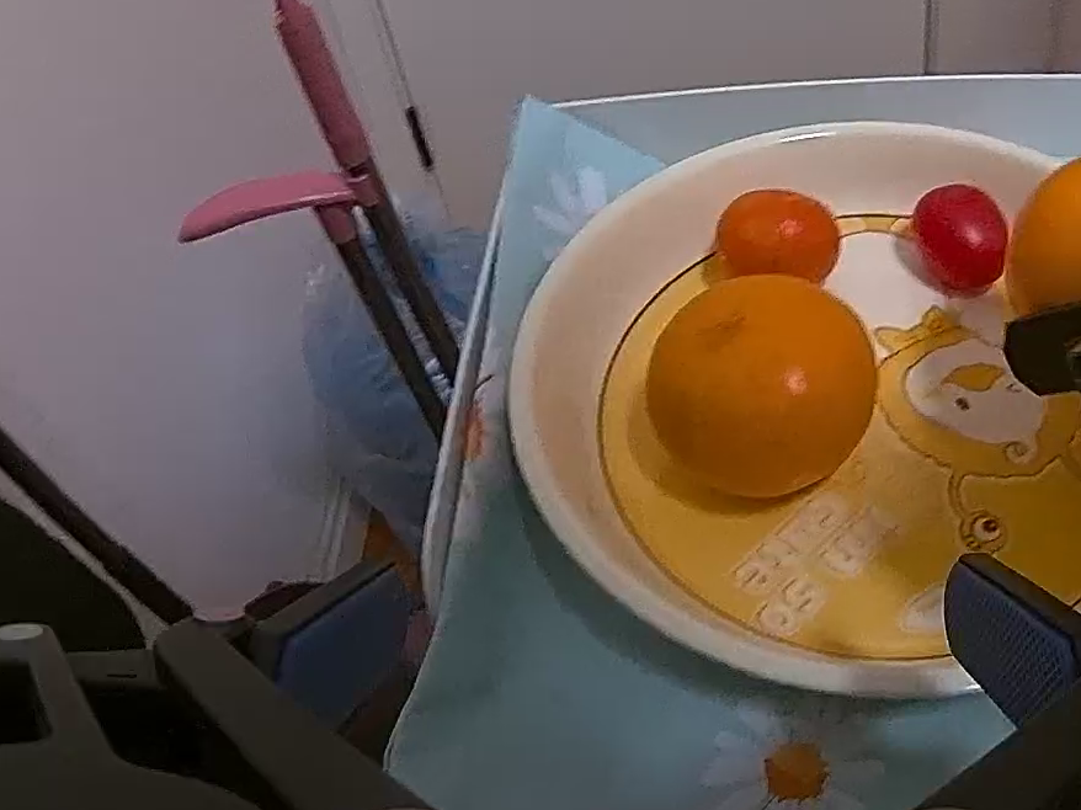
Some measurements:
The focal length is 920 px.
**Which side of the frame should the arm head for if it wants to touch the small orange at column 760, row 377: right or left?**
Right.

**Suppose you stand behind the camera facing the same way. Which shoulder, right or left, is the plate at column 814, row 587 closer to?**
Right.

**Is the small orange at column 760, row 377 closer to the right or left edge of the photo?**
Right.

